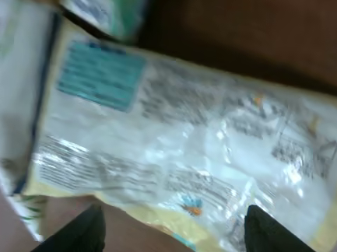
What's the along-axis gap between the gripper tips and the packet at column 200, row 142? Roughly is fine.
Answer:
Looks like 5 centimetres.
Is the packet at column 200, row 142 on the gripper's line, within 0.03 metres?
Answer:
yes
